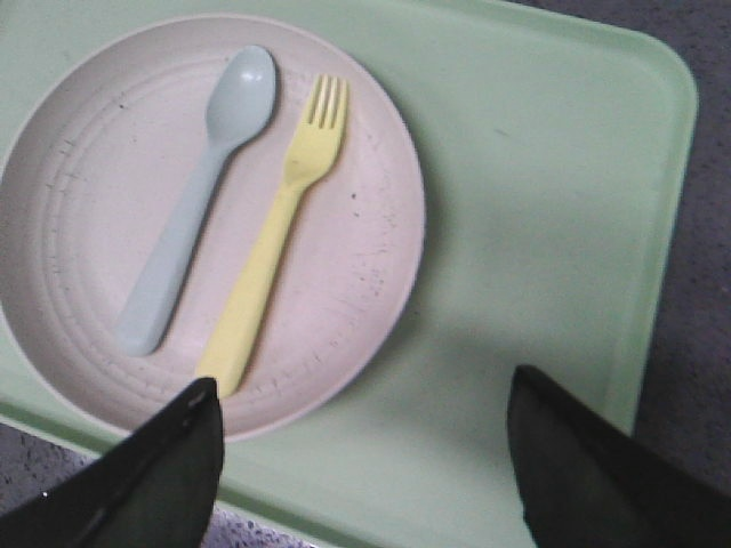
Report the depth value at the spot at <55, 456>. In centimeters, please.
26.2 cm

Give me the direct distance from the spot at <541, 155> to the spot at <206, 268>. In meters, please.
0.171 m

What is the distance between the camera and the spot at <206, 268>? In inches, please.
10.6 in

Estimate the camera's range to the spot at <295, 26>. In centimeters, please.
27.2 cm

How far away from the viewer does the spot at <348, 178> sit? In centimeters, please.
27.5 cm

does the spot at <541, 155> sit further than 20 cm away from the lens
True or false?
true

